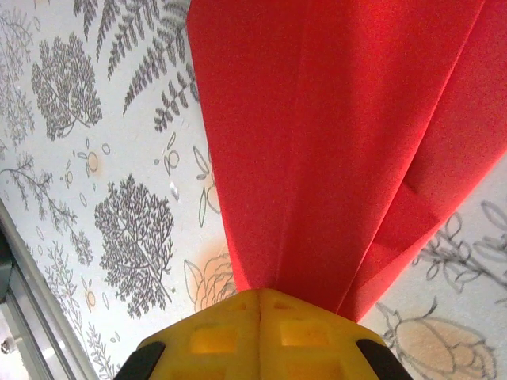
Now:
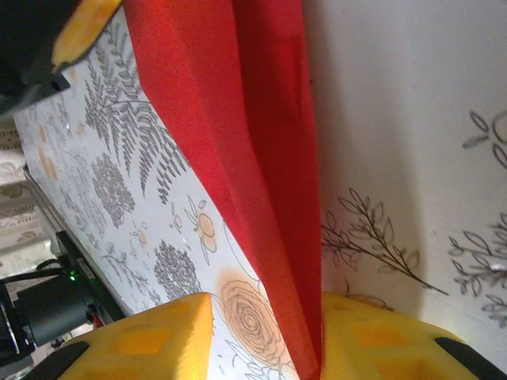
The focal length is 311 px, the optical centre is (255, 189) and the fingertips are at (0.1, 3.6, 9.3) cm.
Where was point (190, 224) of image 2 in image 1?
[194, 168]
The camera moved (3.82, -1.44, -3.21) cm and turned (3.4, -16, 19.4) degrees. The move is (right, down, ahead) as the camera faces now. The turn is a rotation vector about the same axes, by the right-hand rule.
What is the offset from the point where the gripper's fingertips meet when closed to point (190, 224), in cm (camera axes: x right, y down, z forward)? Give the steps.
Match in image 1: (194, 168)
Lens distortion: small
Without the rotation = (194, 168) rotated by (-3.4, 16, -19.4) degrees = (280, 193)
Disparity in x = 280 − 190 = 90 px
Pixels from centre = 280 − 255 = 25 px
Depth = (focal length × move right − pixels from centre × move ahead) / disparity = (311 × 3.82 − 25 × (-3.21)) / 90 = (1188.02 − (-80.25)) / 90 = 1268.27 / 90 = 14.1 cm
Right of the camera = (x − centre x) × depth / focal length = (190 − 255) × 14.1 / 311 = -2.9 cm
Down from the camera = (y − centre y) × depth / focal length = (224 − 189) × 14.1 / 311 = 1.6 cm
Offset = (right, down, depth) − fingertips = (-2.9, 1.6, 14.1) − (0.1, 3.6, 9.3) = (-3.0, -2.0, 4.8) cm
Between the fingers? no
